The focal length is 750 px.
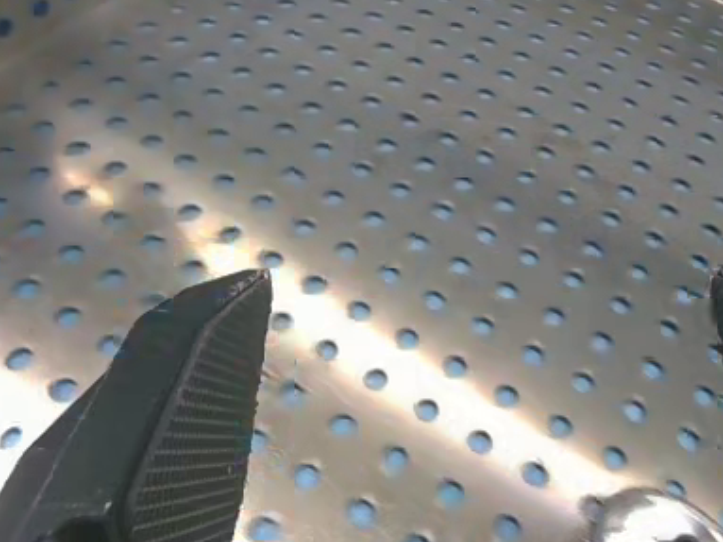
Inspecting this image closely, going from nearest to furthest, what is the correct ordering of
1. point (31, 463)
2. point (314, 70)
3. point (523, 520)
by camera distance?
point (31, 463)
point (523, 520)
point (314, 70)

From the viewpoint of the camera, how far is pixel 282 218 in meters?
0.25

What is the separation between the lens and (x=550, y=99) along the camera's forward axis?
30.1cm

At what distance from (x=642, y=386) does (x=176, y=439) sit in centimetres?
18.0

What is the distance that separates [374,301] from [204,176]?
7.6 cm

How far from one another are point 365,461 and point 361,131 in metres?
0.13

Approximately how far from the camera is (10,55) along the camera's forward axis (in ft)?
0.94

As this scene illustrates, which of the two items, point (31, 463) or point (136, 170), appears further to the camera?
point (136, 170)

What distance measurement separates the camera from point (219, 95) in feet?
0.93

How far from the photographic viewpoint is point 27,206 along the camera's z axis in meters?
0.24

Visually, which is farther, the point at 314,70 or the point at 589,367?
the point at 314,70

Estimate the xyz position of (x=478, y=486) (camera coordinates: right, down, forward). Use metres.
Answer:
(0.031, 0.055, 0.196)

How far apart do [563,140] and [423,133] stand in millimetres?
56

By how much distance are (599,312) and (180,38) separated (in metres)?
0.20

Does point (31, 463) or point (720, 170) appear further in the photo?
point (720, 170)

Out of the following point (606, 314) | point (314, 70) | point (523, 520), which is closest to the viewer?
point (523, 520)

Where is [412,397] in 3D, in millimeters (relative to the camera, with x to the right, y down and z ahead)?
(14, 35, 210)

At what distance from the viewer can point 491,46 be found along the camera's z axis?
322mm

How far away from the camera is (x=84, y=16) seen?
305mm

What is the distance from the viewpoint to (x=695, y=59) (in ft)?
1.08

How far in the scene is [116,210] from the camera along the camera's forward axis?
24.4 centimetres

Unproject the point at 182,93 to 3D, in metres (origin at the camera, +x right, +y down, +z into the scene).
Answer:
(-0.068, -0.068, 0.281)

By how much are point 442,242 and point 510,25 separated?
14.0 cm
